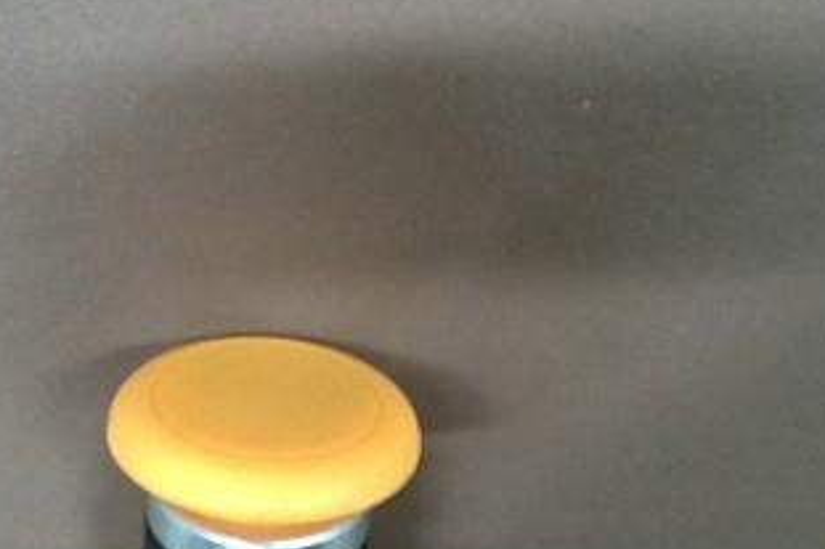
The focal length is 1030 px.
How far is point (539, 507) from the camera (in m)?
0.154
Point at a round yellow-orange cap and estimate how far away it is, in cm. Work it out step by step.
Pixel: (271, 436)
Edge pixels: (107, 424), (419, 448)
Size in pixels = √((419 - 107)² + (448 - 424)²) = 313 px
True size ≈ 3.8 cm
Distance = focal length × true size / size in pixels = 1030 × 3.8 / 313 = 12.5 cm
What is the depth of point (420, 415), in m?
0.149
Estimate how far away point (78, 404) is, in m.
0.150
